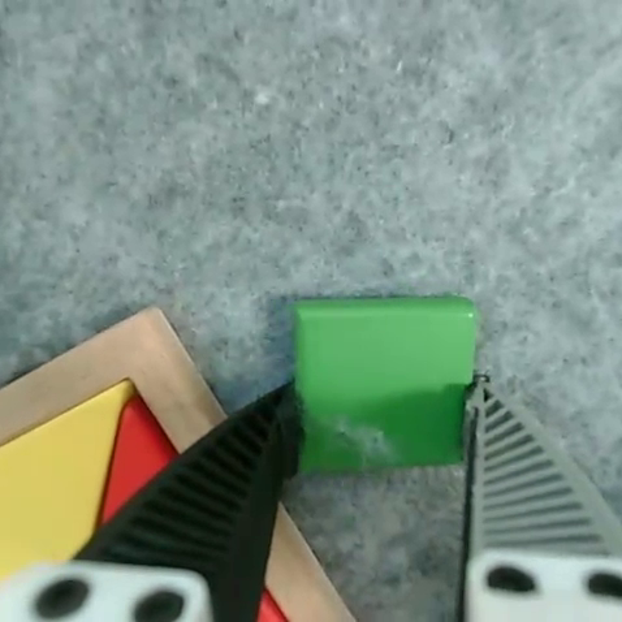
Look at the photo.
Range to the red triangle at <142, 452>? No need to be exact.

5 inches

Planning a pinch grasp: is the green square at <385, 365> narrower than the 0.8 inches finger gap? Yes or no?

no

